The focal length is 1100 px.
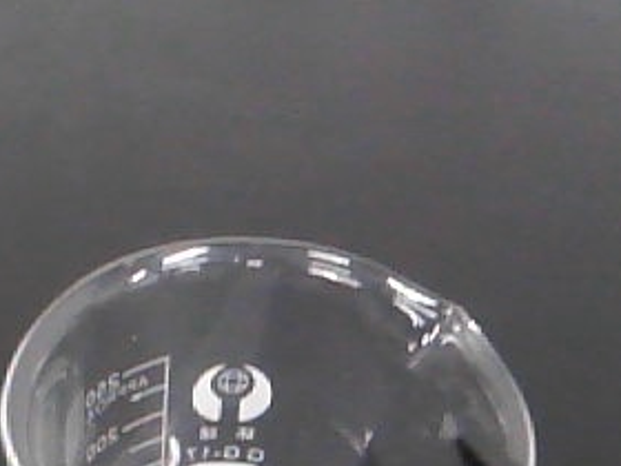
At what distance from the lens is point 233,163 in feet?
1.240

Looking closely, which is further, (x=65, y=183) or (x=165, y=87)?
(x=165, y=87)

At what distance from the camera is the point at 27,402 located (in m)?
0.155

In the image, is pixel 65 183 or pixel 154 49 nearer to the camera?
pixel 65 183

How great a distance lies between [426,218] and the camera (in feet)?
1.194

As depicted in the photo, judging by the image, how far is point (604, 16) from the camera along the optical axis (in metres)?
0.501

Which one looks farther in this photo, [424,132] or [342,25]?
[342,25]

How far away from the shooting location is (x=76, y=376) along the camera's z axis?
17.2 cm

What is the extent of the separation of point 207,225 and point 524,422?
0.197 meters

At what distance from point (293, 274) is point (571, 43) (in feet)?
1.042

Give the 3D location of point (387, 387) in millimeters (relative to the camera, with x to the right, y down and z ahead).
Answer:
(13, 26, 190)

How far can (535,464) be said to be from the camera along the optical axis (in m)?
0.284

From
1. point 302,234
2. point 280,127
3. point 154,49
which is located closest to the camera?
point 302,234

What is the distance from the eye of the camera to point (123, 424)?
192mm

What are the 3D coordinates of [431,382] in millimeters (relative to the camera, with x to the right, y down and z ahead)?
(19, 24, 183)

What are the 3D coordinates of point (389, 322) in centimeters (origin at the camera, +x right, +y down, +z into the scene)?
(1.3, 1.5, 19.0)

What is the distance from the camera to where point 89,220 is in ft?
1.124

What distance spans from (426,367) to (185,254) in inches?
1.73

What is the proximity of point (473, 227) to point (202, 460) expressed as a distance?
17.3cm

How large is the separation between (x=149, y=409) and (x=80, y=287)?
1.36 inches

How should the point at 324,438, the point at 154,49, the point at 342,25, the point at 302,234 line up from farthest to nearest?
1. the point at 342,25
2. the point at 154,49
3. the point at 302,234
4. the point at 324,438

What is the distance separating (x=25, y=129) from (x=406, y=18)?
0.182 meters

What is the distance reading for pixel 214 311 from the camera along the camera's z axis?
7.53 inches
